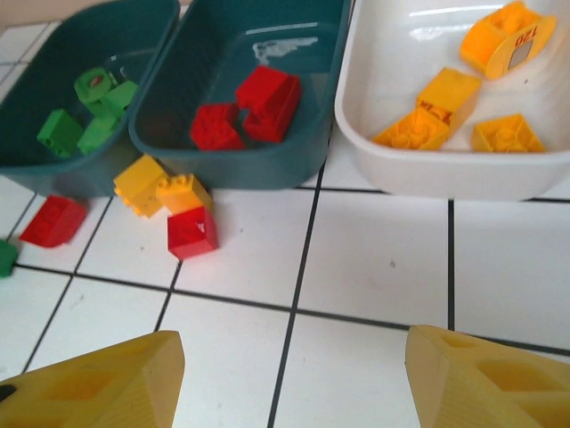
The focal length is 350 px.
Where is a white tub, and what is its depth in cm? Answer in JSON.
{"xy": [403, 40], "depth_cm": 34.3}
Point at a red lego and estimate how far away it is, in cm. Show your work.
Position in the image: (54, 225)
Edge pixels: (39, 246), (71, 200)
Span in pixels = √((71 − 39)² + (246 − 200)²) = 56 px
True span ≈ 4.6 cm
Depth = focal length × true span / span in pixels = 350 × 4.6 / 56 = 28.7 cm
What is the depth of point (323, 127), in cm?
24.2
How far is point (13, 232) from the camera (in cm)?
34.6
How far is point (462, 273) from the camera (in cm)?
22.7
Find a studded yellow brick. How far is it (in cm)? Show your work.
Position in the image: (137, 182)
Edge pixels: (128, 168), (161, 207)
Span in pixels = √((161 − 128)² + (207 − 168)²) = 51 px
True span ≈ 4.3 cm
Depth = focal length × true span / span in pixels = 350 × 4.3 / 51 = 29.5 cm
